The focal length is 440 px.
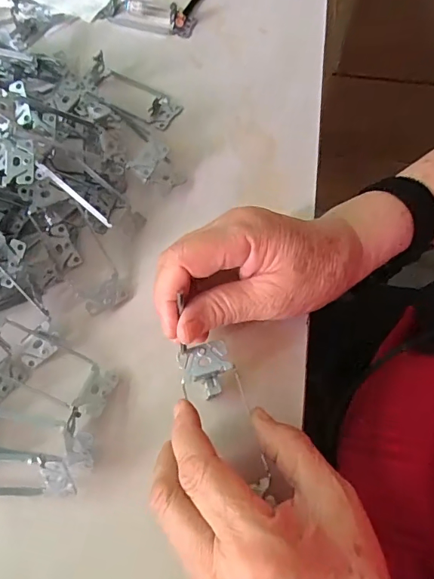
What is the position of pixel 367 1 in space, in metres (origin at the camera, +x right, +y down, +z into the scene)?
(0.230, -0.445, 0.707)

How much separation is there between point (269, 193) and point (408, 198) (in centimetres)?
10.7

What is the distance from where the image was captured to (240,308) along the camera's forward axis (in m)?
0.26

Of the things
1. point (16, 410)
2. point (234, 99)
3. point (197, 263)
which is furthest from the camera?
point (234, 99)

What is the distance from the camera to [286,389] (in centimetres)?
30.6

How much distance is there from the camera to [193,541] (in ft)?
0.69

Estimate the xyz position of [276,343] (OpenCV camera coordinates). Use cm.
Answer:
(4.2, 3.9, 31.7)

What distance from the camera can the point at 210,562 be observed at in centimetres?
20.4

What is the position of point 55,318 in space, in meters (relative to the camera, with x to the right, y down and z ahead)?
(-0.121, 0.022, 0.319)

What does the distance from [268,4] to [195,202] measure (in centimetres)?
25.1

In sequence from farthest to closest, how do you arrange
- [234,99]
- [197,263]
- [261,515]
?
[234,99] > [197,263] > [261,515]

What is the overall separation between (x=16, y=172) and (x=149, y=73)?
19.1cm

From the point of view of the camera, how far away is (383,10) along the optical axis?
0.72 metres

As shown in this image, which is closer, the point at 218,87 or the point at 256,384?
the point at 256,384

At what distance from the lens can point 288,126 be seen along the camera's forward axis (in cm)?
39.0

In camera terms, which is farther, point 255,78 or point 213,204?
point 255,78

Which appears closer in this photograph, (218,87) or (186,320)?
(186,320)

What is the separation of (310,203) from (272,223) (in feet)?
0.37

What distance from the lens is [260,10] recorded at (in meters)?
0.45

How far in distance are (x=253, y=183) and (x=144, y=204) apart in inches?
3.66

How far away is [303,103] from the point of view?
400mm

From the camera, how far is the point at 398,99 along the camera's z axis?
0.88 metres

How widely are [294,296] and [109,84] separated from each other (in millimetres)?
283
